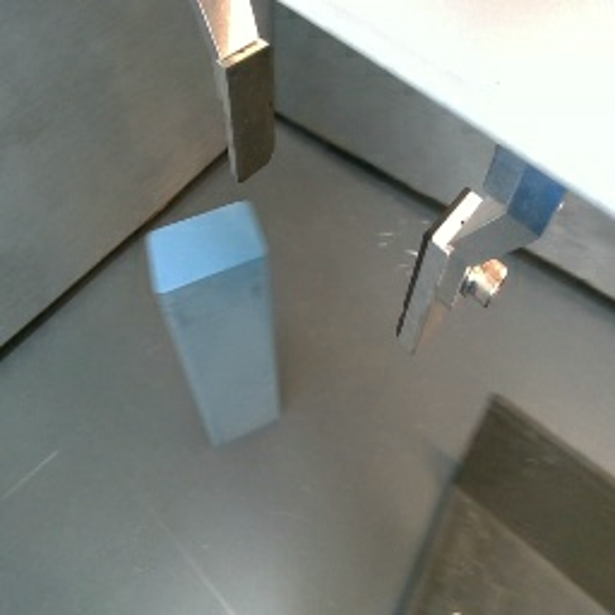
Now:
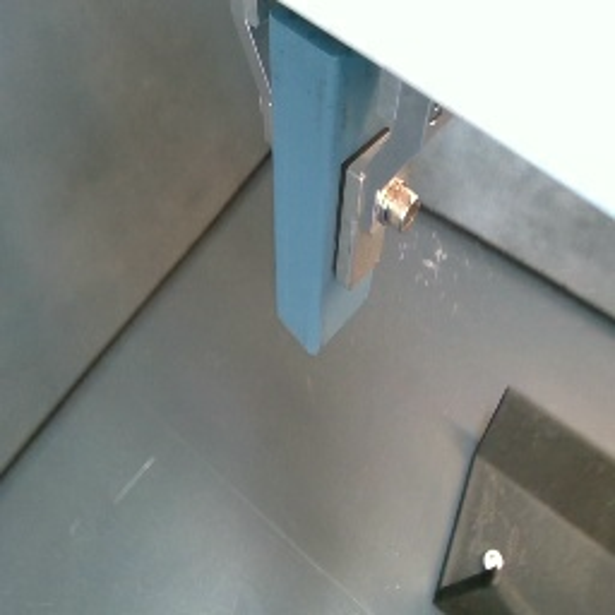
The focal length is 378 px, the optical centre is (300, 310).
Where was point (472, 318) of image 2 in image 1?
[464, 317]
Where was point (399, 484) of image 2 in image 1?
[349, 511]
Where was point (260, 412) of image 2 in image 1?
[190, 407]
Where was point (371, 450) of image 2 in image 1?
[317, 465]
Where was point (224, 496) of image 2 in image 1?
[130, 502]
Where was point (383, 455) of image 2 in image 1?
[332, 472]
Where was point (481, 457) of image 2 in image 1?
[459, 487]
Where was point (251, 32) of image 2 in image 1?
moved
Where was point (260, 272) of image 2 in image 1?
hidden
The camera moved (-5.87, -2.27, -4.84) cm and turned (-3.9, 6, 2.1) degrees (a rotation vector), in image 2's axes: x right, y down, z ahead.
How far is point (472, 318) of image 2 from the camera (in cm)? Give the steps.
In image 1: (464, 317)
Lens distortion: small
With the camera's turn undone = (464, 317) rotated by (3.9, -6, -2.1) degrees = (419, 286)
Parallax in x = 419 - 472 = -53 px
Pixels from centre = 419 - 300 = 119 px
Depth = (focal length * move right - pixels from centre * move ahead) / parallax = (378 * (-5.87) - 119 * (-4.84)) / (-53) = (-2218.86 - (-575.96)) / (-53) = -1642.9 / (-53) = 31.0 cm
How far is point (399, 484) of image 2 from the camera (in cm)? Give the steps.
In image 1: (349, 511)
Lens distortion: small, but non-square pixels can throw off triangulation
Depth: about 24.8 cm
